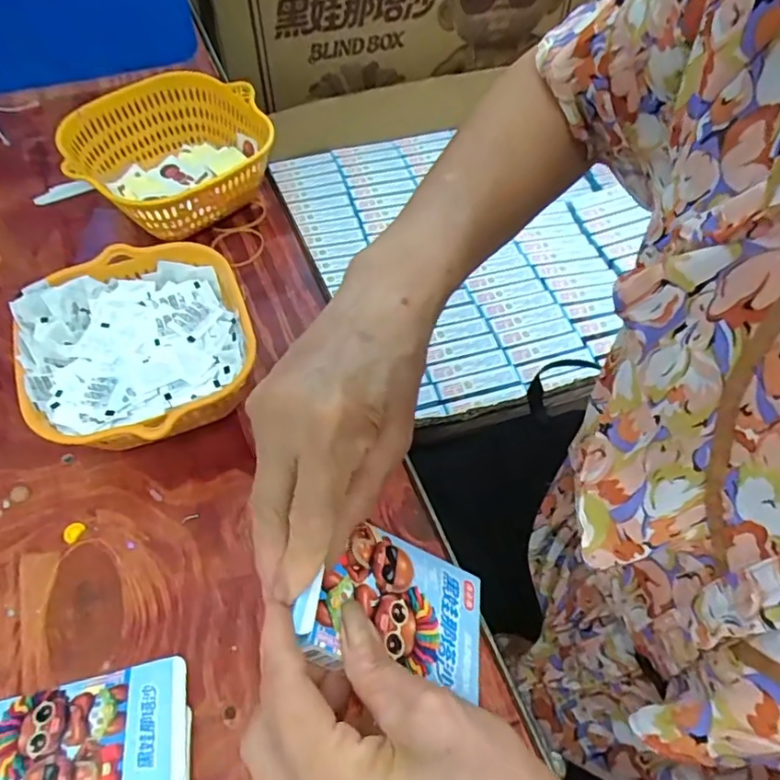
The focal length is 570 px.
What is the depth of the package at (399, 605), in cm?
26.5
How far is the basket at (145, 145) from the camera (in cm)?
48.0
